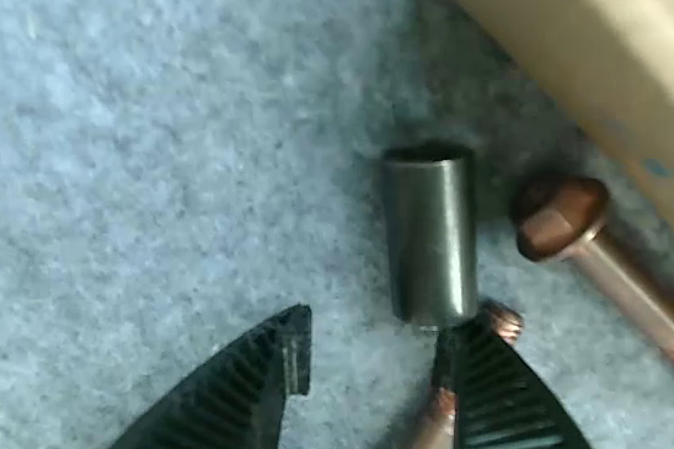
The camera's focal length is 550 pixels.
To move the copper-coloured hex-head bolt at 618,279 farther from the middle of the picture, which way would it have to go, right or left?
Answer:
right
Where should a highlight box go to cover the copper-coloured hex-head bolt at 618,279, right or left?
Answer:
right
